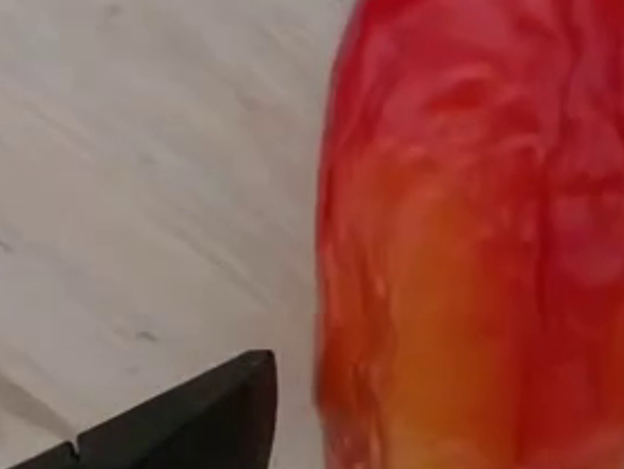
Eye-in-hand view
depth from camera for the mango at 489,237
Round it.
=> From where the picture was taken, the mango at 489,237 is about 4 in away.
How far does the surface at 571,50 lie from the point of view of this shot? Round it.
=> The depth of the surface at 571,50 is 4 in.
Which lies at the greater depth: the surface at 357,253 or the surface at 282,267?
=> In this photo, of the surface at 357,253 and the surface at 282,267, the more distant one is the surface at 282,267.
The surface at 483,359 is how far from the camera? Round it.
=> The depth of the surface at 483,359 is 4 in.
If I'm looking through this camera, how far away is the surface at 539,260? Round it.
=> The surface at 539,260 lies at roughly 4 in from the camera.
